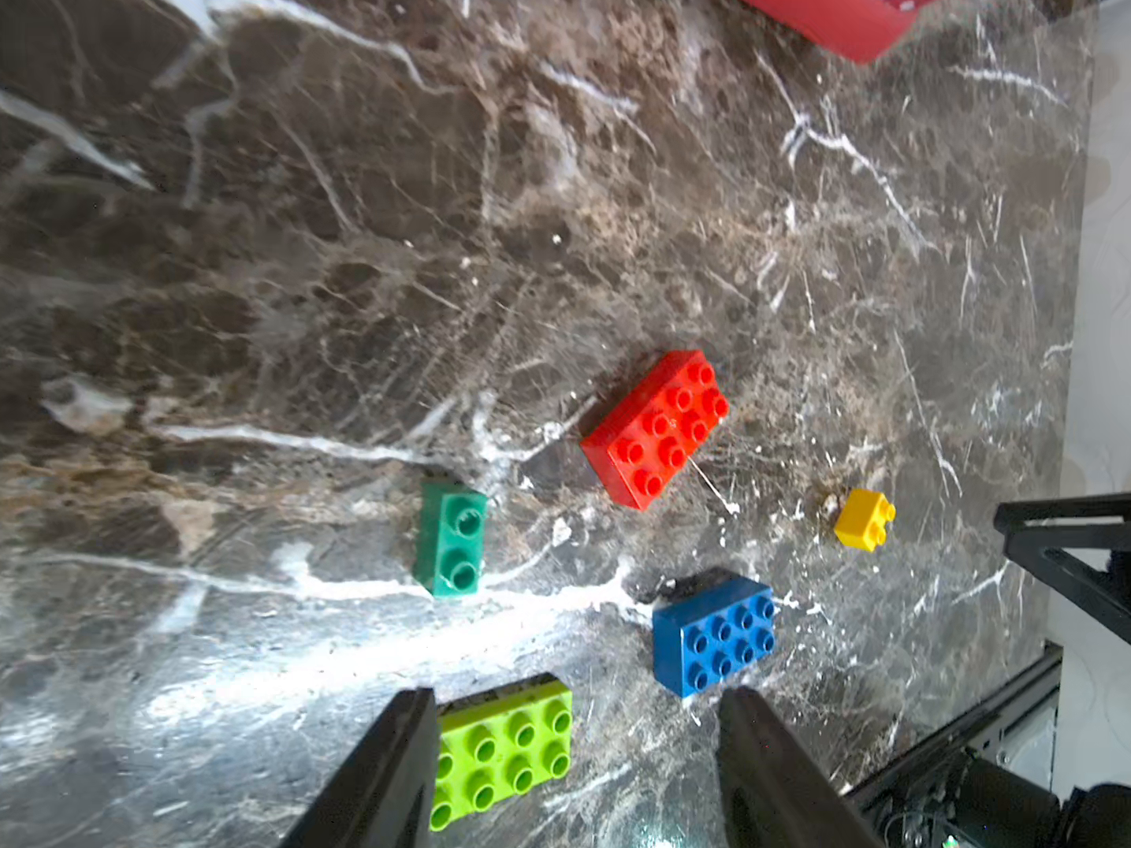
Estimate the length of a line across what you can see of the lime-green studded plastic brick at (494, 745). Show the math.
Physical size ≈ 3.5 cm
Opposite edges: (477, 704), (516, 795)
Size in the image = √((516 - 477)² + (795 - 704)²) = 99 px
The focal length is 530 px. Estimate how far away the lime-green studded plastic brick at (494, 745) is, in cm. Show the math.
Distance from the camera = focal length × physical size / size in the image = 530 × 3.5 / 99 = 18.7 cm
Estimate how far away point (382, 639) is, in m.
0.179
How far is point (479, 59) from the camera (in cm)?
18.6
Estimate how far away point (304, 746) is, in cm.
16.7
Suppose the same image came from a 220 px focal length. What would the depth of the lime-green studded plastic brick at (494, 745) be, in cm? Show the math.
Distance from the camera = focal length × physical size / size in the image = 220 × 3.5 / 99 = 7.8 cm
